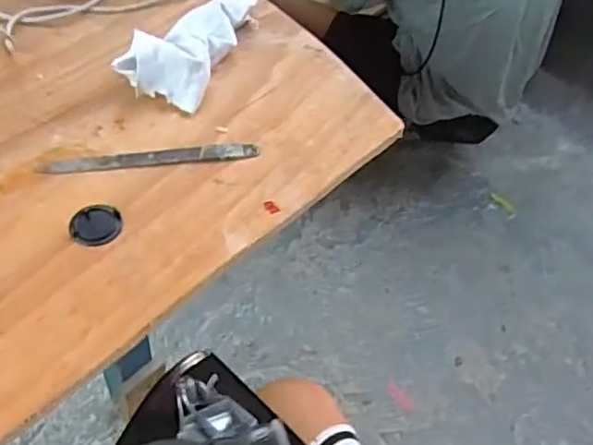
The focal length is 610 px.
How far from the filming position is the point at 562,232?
1540 millimetres

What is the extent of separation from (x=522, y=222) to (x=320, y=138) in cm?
119.0

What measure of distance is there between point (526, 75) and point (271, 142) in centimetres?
98.9

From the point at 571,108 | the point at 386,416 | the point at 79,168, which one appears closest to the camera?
the point at 79,168

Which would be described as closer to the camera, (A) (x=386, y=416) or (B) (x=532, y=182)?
(A) (x=386, y=416)

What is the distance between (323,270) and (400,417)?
34.0 cm

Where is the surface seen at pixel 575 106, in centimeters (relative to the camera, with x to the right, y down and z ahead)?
(81.0, -33.6, 176.8)

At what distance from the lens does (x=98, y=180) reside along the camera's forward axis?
0.406m

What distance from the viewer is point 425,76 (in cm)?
123.4

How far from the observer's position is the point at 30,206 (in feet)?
1.272

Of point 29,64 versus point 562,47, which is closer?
point 29,64

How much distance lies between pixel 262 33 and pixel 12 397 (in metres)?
0.351

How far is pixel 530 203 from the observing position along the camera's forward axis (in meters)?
1.573

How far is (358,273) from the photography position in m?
1.304

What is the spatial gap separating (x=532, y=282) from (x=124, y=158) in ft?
3.722

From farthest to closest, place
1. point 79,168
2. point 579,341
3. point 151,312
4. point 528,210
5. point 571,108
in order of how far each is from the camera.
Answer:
point 571,108 → point 528,210 → point 579,341 → point 79,168 → point 151,312

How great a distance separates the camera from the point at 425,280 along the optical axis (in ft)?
4.302

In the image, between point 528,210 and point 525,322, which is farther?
point 528,210

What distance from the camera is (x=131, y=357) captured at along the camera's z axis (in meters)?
0.920

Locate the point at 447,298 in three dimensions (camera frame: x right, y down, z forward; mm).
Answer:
(319, 161, 1287)

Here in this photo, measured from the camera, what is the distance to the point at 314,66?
1.647ft

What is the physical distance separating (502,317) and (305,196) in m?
0.981

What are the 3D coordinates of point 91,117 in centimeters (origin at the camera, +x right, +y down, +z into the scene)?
(-14.9, -7.6, 44.4)
